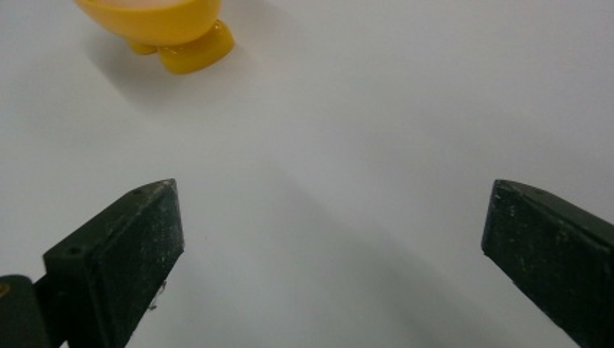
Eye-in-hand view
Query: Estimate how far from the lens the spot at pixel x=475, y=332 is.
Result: 11.6cm
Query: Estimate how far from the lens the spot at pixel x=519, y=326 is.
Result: 11.5cm
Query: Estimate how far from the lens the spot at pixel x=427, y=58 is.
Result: 18.8cm
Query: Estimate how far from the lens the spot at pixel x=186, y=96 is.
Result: 20.1cm
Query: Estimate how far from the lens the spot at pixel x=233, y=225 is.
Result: 15.1cm
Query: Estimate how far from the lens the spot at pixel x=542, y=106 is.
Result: 16.0cm
